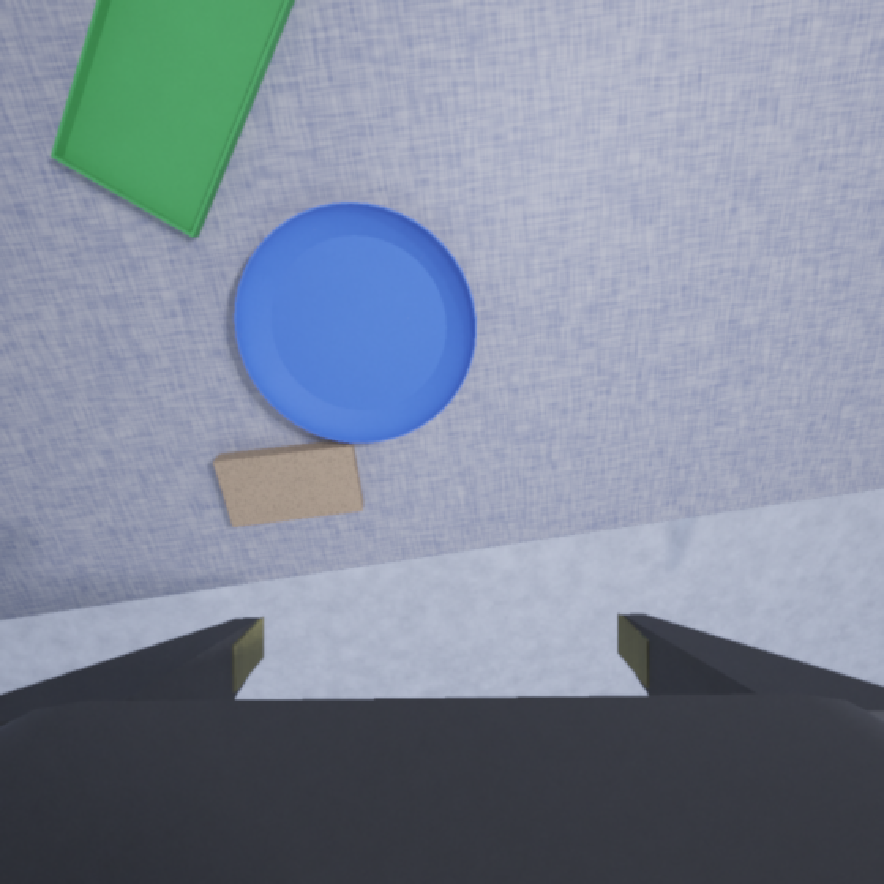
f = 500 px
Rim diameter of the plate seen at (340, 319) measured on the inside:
16.8 centimeters
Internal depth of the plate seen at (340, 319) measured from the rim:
1.9 centimeters
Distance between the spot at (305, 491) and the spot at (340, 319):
14.2 centimeters
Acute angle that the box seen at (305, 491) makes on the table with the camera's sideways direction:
5 degrees
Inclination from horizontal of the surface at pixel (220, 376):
0 degrees
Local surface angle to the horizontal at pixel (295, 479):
0 degrees
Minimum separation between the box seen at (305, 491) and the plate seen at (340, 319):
0.7 centimeters
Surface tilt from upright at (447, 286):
56 degrees
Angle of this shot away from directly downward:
24 degrees
